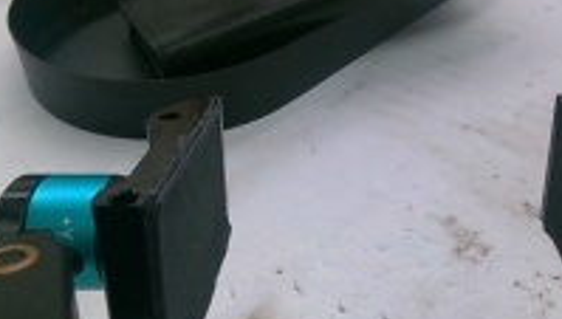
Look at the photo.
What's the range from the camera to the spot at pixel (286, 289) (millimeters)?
202 mm

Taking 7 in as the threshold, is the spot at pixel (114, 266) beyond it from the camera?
no

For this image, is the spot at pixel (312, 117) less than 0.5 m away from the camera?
yes

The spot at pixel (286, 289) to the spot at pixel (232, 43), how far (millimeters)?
106 mm

